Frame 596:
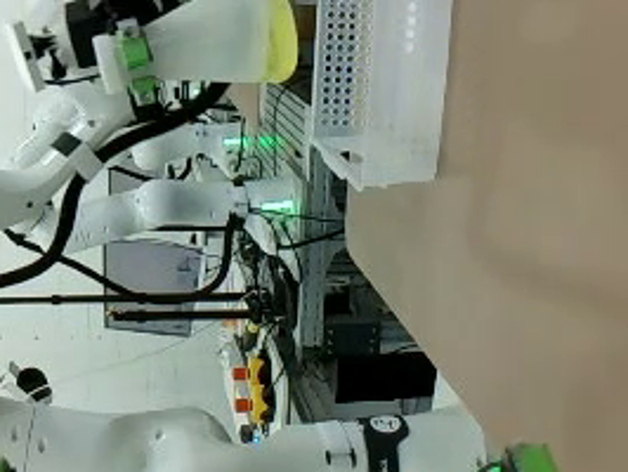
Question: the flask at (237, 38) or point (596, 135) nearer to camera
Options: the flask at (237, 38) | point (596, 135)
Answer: point (596, 135)

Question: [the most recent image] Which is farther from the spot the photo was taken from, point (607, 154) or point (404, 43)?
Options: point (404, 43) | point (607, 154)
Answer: point (404, 43)

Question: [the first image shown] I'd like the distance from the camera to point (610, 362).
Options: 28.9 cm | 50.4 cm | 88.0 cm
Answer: 50.4 cm

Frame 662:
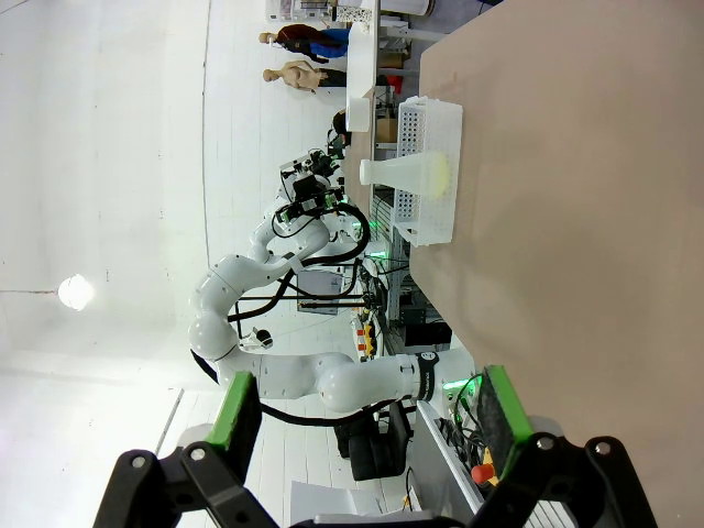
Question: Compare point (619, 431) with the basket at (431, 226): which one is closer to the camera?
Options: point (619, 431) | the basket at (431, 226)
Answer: point (619, 431)

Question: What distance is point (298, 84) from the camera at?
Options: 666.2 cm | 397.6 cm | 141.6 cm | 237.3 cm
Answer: 397.6 cm

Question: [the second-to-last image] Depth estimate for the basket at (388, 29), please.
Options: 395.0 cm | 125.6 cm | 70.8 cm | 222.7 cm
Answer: 70.8 cm

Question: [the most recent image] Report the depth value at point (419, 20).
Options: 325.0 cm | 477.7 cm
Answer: 325.0 cm

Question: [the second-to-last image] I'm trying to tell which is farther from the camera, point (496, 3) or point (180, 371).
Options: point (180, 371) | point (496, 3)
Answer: point (180, 371)

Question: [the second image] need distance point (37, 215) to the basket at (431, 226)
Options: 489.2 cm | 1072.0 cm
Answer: 489.2 cm

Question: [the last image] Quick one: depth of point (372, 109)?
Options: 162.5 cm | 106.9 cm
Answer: 162.5 cm

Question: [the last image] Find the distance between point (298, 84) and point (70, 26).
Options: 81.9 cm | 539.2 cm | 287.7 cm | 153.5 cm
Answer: 287.7 cm

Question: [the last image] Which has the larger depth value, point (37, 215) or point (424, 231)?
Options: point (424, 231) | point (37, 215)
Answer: point (37, 215)

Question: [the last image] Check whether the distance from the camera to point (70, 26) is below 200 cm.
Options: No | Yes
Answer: No

